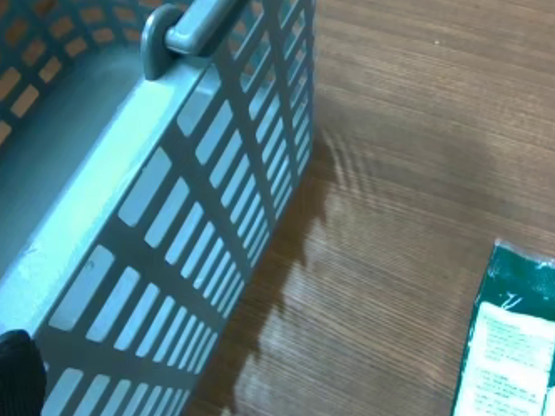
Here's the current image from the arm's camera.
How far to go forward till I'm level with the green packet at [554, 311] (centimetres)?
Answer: 21.0 cm.
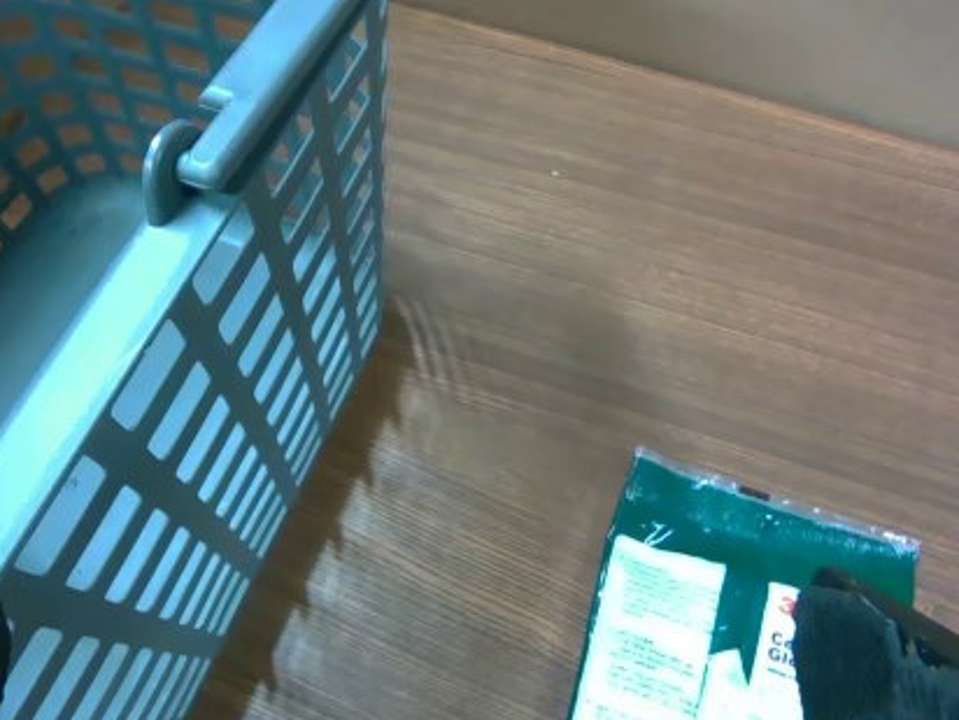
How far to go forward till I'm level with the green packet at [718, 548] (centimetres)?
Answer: 21.0 cm.
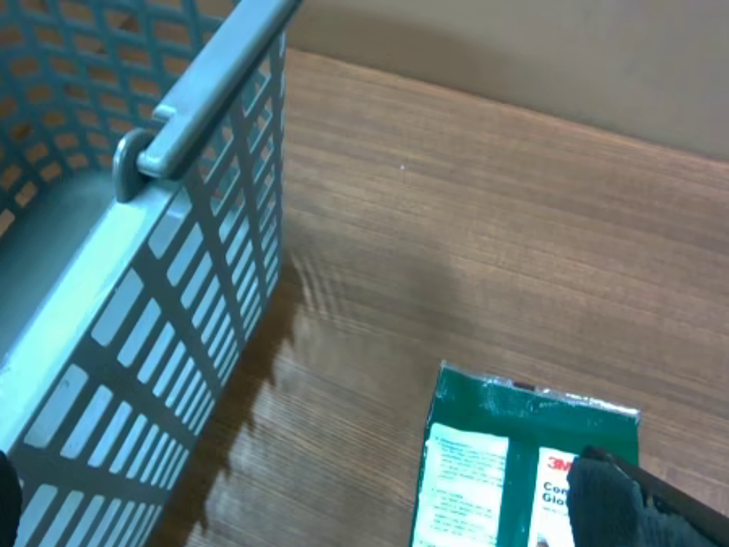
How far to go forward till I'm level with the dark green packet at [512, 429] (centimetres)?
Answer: 21.7 cm.
